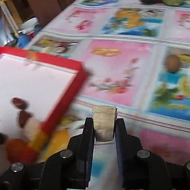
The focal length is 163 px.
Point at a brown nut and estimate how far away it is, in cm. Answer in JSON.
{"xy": [172, 62], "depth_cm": 20.5}
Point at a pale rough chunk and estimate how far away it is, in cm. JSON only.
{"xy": [104, 120], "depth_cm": 11.2}
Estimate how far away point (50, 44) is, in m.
0.346
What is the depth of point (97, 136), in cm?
11.0
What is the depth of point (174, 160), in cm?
14.0
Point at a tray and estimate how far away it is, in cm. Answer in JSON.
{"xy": [77, 84], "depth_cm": 22.7}
